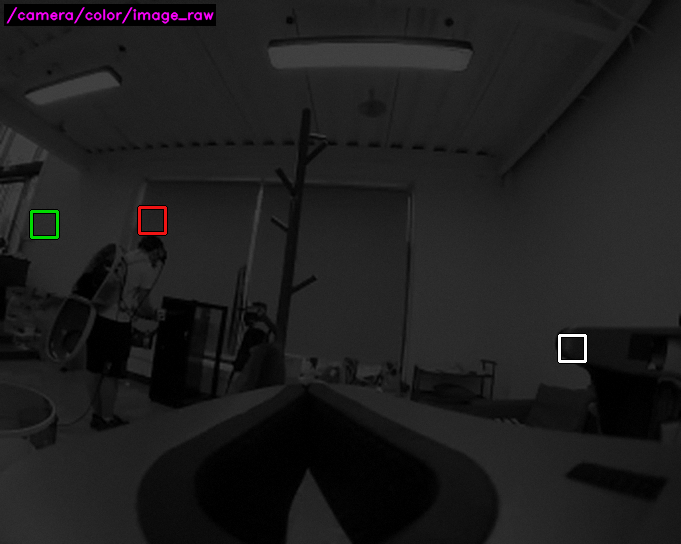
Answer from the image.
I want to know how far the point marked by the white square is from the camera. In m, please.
0.22
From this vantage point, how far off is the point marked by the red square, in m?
3.30
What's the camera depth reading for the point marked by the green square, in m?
3.10
